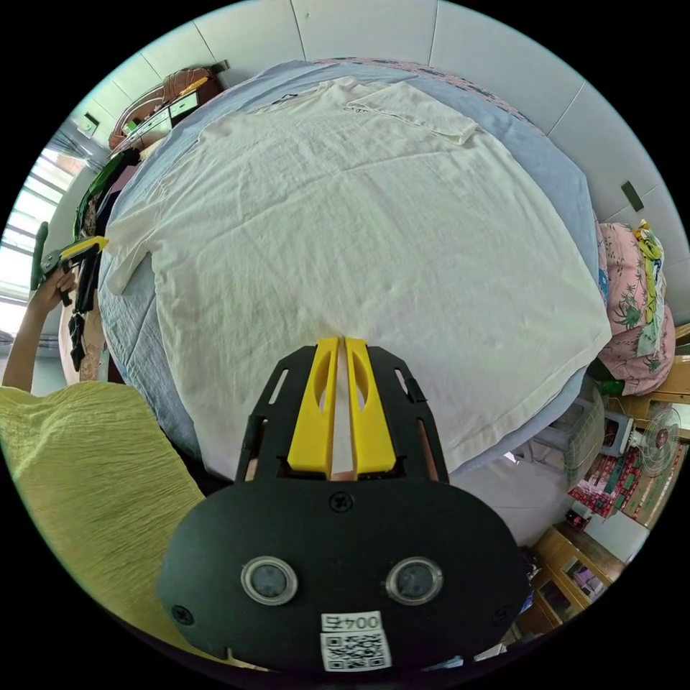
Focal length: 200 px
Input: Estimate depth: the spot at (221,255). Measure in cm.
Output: About 20.8 centimeters
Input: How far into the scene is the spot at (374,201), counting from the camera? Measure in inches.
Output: About 7.5 inches
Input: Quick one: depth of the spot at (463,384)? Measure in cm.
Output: About 18.2 centimeters
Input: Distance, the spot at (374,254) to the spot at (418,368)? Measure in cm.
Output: About 12.2 centimeters
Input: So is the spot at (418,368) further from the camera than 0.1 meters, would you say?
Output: Yes
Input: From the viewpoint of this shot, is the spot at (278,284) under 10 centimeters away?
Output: No
